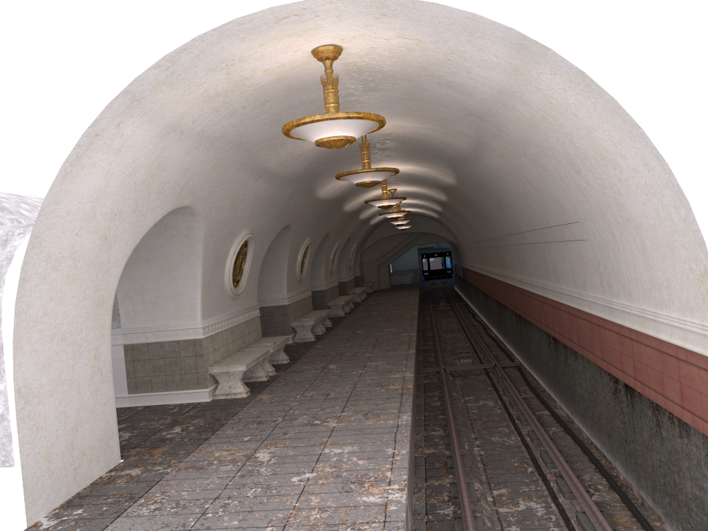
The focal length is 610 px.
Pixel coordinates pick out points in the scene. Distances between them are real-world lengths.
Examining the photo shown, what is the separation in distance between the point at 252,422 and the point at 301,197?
6.29 metres

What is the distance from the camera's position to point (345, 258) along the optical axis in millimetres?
27183

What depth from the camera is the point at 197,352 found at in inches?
371

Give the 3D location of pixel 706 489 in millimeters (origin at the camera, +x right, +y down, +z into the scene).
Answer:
(3035, 1930, 5273)

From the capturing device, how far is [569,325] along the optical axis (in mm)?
9417

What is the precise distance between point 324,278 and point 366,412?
1368 centimetres

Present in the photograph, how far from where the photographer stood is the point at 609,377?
7880 millimetres

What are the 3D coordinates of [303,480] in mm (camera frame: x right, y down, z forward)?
(-458, 1968, 5604)

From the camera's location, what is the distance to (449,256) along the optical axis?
38.7 meters

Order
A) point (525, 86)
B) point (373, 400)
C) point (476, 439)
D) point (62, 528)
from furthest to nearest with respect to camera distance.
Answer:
1. point (476, 439)
2. point (373, 400)
3. point (525, 86)
4. point (62, 528)

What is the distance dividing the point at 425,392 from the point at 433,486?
17.4 feet

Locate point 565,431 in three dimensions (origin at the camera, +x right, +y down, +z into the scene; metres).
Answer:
(3.30, 2.60, 9.57)

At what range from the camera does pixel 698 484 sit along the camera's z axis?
5.43 meters

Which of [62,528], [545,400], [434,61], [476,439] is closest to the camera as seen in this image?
[62,528]

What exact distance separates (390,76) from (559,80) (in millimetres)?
2334

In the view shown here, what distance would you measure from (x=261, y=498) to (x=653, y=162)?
420cm

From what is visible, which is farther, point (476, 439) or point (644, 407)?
point (476, 439)

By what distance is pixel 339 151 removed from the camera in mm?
11094

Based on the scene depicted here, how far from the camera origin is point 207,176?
25.8 ft

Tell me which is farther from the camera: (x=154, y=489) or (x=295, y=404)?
(x=295, y=404)

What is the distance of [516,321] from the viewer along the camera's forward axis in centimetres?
1577

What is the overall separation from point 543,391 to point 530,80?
830 centimetres
